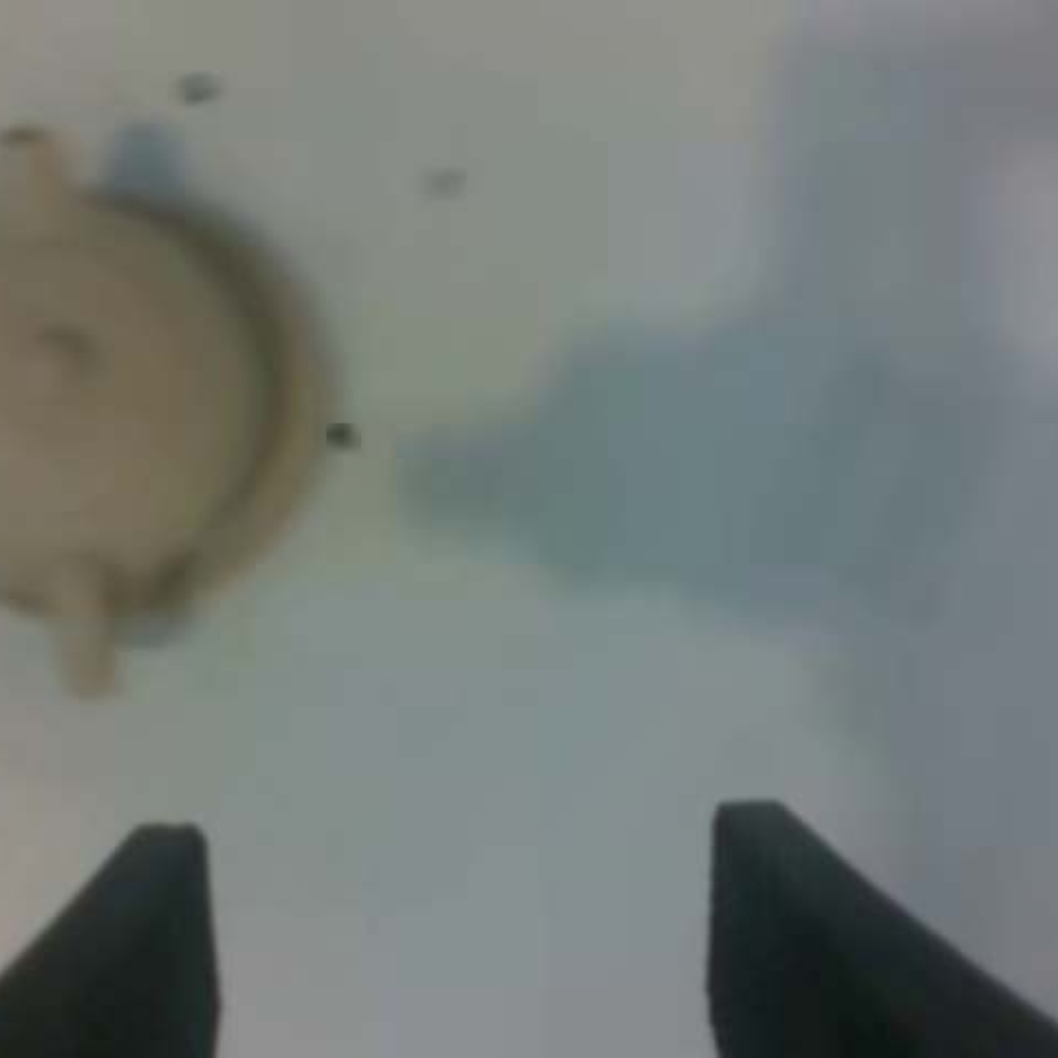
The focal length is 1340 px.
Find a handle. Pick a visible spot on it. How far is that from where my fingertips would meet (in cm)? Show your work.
Where the fingertips would meet: at (429, 865), depth: about 12.0 cm
Handle: at (76, 583), depth: about 29.0 cm
Ahead = object depth - fingertip depth = 29.0 - 12.0 = 17.0 cm
Right of the fingertips: about -7.3 cm
Down from the fingertips: about -1.9 cm
Total distance = sqrt(ahead^2 + right^2 + down^2) = sqrt(17.0^2 + (-7.3)^2 + (-1.9)^2) = 18.6 cm
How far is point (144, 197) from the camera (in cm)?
34.1
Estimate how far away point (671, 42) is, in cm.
35.6
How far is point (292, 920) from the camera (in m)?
0.350
